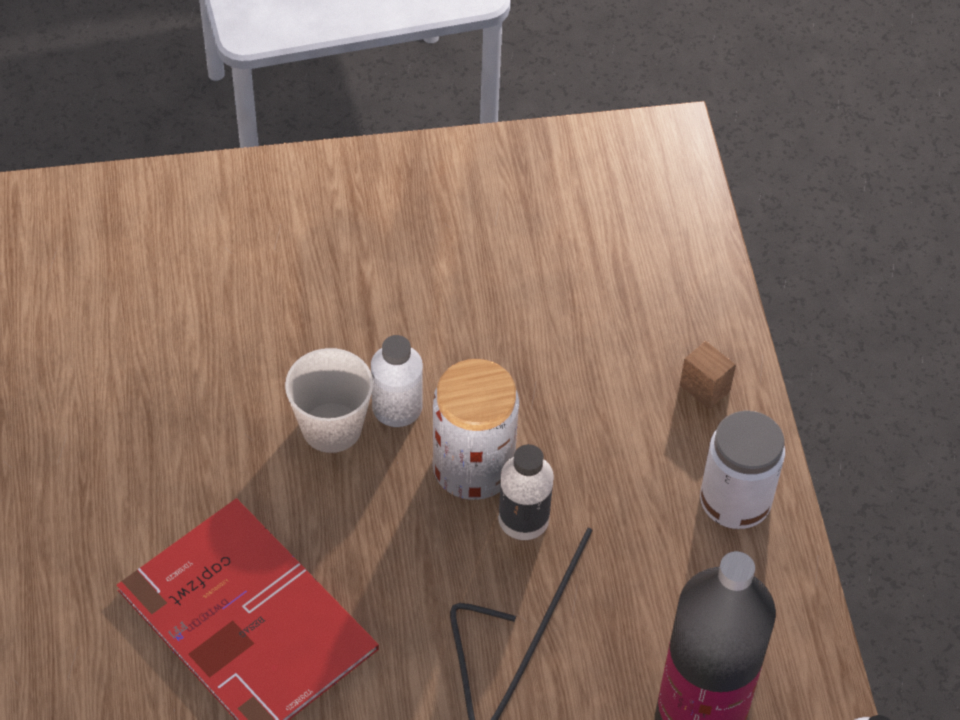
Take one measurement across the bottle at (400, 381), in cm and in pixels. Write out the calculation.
Physical span ≈ 5.2 cm
Opposite edges: (373, 381), (422, 381)
Apparent span = 422 - 373 = 49 px
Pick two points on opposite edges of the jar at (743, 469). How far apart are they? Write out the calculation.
Physical span ≈ 7.3 cm
Opposite edges: (707, 460), (778, 478)
Apparent span = sqrt((778 - 707)^2 + (478 - 460)^2) = 73 px
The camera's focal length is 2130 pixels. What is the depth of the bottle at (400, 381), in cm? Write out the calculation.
Depth = focal length * physical span / apparent span = 2130 * 5.2 / 49 = 226.0 cm
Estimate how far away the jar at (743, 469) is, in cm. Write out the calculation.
Depth = focal length * physical span / apparent span = 2130 * 7.3 / 73 = 213.0 cm
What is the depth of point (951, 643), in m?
3.07
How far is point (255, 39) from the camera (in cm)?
308.5
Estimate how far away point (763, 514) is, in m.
2.21
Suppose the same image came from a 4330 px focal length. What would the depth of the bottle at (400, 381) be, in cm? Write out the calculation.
Depth = focal length * physical span / apparent span = 4330 * 5.2 / 49 = 459.5 cm
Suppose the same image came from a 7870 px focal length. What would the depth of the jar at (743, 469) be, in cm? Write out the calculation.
Depth = focal length * physical span / apparent span = 7870 * 7.3 / 73 = 787.0 cm
